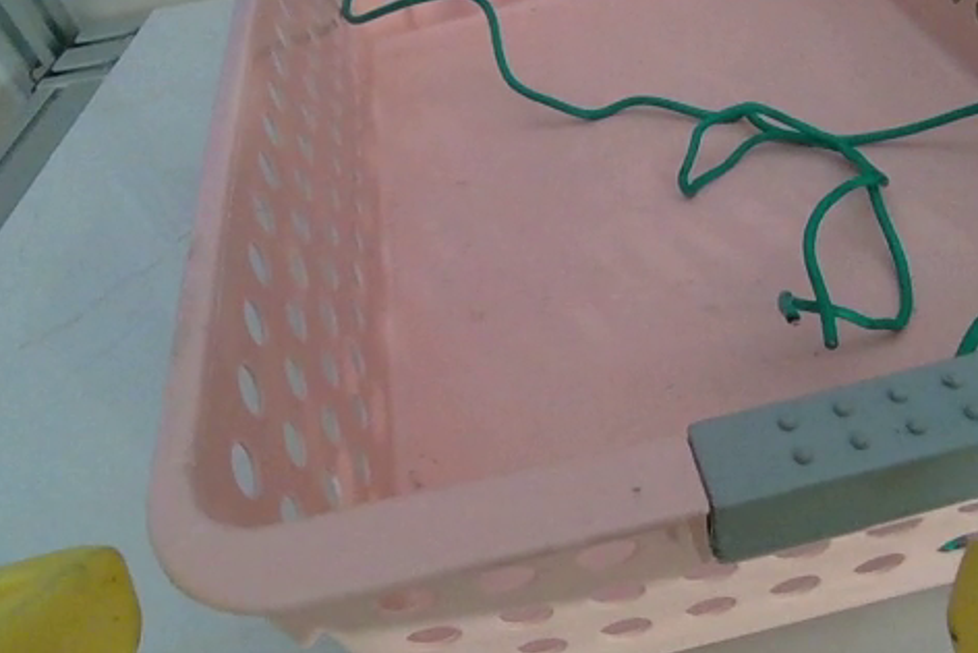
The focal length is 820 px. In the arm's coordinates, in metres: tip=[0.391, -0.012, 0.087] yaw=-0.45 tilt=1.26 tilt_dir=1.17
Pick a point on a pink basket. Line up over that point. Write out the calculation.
Pink basket: pixel (465, 316)
Spot straight below the gripper: (541, 586)
Offset right in the image ~ -0.030 m
Offset up in the image ~ 0.110 m
Image right, in the arm's axes = (cos(yaw), sin(yaw)) = (cos(-0.45), sin(-0.45)) = (0.900, -0.435)
Image up, in the arm's axes = (-sin(yaw), cos(yaw)) = (0.435, 0.900)
Move = offset right * image right + offset up * image up = -0.030 * (0.900, -0.435) + 0.110 * (0.435, 0.900) = (0.021, 0.112) m
New position = tip + move = (0.391, -0.012) + (0.021, 0.112) = (0.412, 0.100) m
Distance to move = sqrt(0.021**2 + 0.112**2) = 0.114 m
Lined up to begin with (within 0.02 m)? 0.114 >= 0.02, so no
